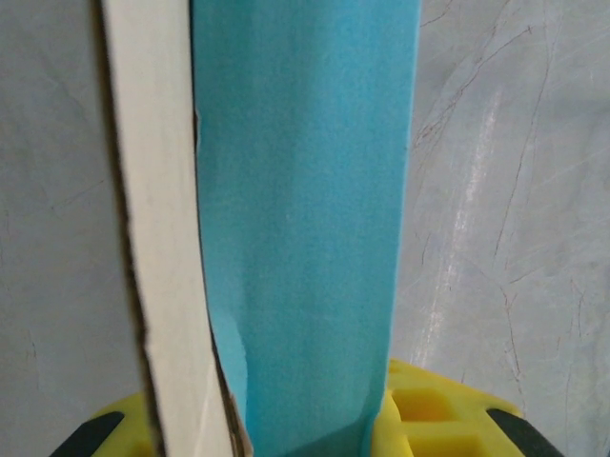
Prompt: Say whether the turquoise-blue card paper box located at (305, 190) is less than 3 cm from the pincer tips.
[A] No
[B] Yes
Response: A

